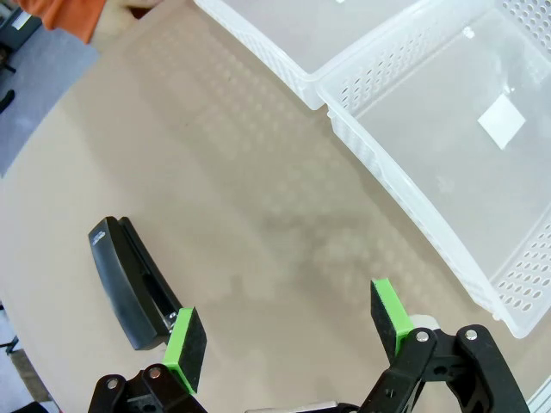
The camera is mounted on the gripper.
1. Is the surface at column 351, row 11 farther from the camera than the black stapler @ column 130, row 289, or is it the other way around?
surface at column 351, row 11
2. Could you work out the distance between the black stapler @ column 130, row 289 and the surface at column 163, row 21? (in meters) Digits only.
0.276
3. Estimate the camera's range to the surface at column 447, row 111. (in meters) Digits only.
0.255
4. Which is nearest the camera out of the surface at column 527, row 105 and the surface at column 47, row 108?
surface at column 527, row 105
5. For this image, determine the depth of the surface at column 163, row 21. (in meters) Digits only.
0.282
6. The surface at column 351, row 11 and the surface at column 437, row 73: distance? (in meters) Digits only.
0.111
